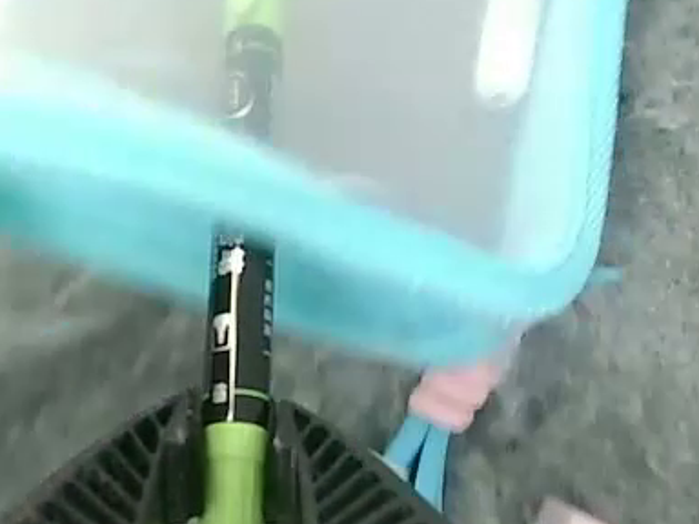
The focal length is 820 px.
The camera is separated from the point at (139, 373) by 19 cm.
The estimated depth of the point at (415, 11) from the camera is 21 cm.
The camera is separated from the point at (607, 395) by 20 cm.
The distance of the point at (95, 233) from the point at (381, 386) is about 8 cm.
